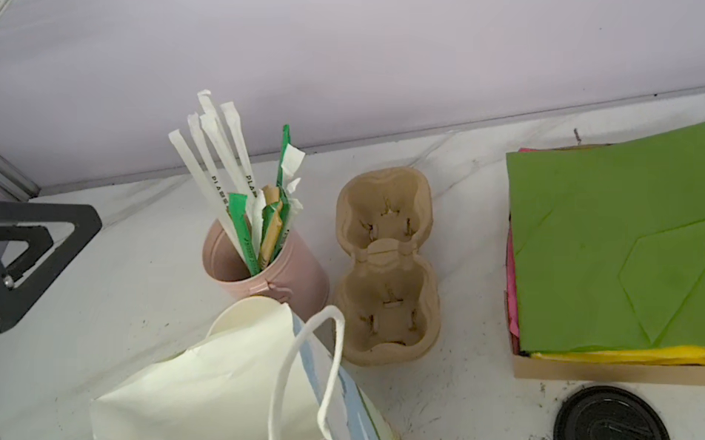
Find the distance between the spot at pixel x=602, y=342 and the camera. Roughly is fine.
Looks like 40 cm.
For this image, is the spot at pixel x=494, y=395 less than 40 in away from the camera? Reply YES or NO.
YES
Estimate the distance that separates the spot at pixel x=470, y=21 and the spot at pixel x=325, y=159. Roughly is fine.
That's roughly 25 cm.
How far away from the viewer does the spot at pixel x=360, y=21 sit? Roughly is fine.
56 cm or so.
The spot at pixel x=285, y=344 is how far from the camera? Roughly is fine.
I'd estimate 27 cm.
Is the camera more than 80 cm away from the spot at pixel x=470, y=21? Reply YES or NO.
NO
